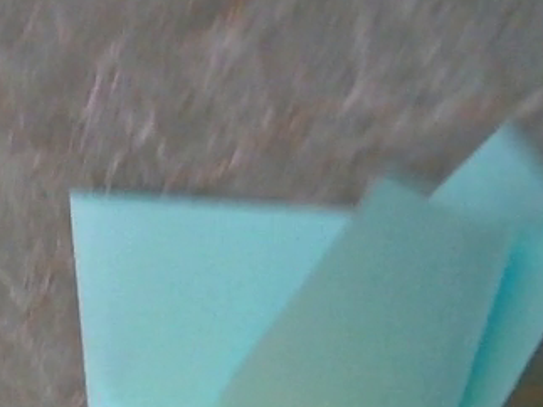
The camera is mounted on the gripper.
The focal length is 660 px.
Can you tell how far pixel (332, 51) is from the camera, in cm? Its depth is about 7.5 cm.
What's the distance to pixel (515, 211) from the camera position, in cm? I'd say 6.2 cm.
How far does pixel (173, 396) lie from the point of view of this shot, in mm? 100 mm or so.
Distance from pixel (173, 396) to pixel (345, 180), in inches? Approximately 1.8 in.
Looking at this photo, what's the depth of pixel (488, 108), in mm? That's 63 mm.
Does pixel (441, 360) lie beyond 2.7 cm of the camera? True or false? True.
